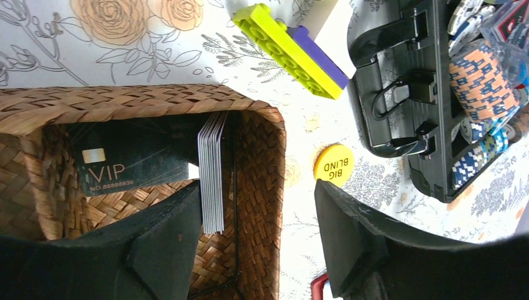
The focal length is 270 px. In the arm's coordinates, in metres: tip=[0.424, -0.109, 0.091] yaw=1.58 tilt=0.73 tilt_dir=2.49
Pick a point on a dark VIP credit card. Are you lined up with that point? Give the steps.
Dark VIP credit card: pixel (135, 153)
Spot straight below the gripper: (217, 150)
Offset right in the image ≈ -0.059 m
Offset up in the image ≈ 0.010 m
Image right, in the arm's axes = (cos(yaw), sin(yaw)) = (cos(1.58), sin(1.58)) = (-0.009, 1.000)
Image up, in the arm's axes = (-sin(yaw), cos(yaw)) = (-1.000, -0.009)
Move = offset right · image right + offset up · image up = -0.059 · (-0.009, 1.000) + 0.010 · (-1.000, -0.009) = (-0.009, -0.059) m
New position = tip + move = (0.424, -0.109) + (-0.009, -0.059) = (0.415, -0.168) m
Distance to move = √((-0.009)² + (-0.059)²) = 0.060 m
Lined up (within 0.02 m)? 0.060 ≥ 0.02, so no
